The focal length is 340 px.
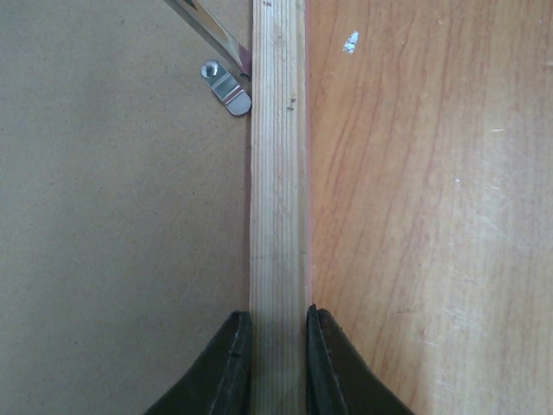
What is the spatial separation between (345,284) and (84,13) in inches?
5.33

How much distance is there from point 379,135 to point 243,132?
0.144 feet

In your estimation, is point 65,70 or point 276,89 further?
point 65,70

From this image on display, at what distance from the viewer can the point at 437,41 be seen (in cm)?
10.8

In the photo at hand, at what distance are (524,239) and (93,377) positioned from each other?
14.2cm

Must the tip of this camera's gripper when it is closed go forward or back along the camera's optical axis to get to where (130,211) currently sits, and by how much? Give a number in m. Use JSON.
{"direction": "forward", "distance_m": 0.021}

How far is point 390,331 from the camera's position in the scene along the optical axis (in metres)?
0.100

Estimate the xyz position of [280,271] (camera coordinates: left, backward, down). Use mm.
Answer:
(-2, -90, 17)

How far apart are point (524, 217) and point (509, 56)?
5.0 centimetres

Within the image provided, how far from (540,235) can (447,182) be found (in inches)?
1.14

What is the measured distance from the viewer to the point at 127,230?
0.116 metres

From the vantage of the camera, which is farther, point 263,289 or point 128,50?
point 128,50

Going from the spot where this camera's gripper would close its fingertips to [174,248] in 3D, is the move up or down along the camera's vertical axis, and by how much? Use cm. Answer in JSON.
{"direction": "up", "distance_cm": 2.2}

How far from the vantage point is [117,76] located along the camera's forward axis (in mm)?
117

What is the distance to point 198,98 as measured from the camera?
114 mm

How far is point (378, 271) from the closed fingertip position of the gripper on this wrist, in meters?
0.036

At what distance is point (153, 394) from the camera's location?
0.354 feet

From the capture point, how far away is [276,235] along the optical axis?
0.092m

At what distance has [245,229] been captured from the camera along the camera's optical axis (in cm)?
10.7

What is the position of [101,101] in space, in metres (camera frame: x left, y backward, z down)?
(0.061, -0.120, -0.038)

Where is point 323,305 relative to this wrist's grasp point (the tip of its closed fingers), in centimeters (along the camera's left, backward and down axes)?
(-1.4, -1.0, -0.5)

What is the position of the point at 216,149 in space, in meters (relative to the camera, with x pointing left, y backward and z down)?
(0.019, -0.111, -0.019)

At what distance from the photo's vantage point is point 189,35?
0.393ft

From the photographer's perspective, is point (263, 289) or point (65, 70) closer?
point (263, 289)

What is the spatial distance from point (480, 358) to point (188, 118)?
116 mm
